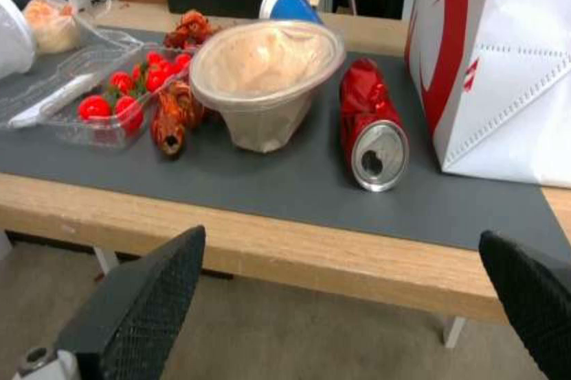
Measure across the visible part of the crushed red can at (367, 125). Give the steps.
Physical size: about 13.0 cm
Endpoints: (347, 71), (390, 187)
Apparent size = sqrt((390 - 347)^2 + (187 - 71)^2) = 124 px
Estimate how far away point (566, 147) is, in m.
0.33
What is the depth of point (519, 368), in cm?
112.7
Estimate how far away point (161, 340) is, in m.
0.09
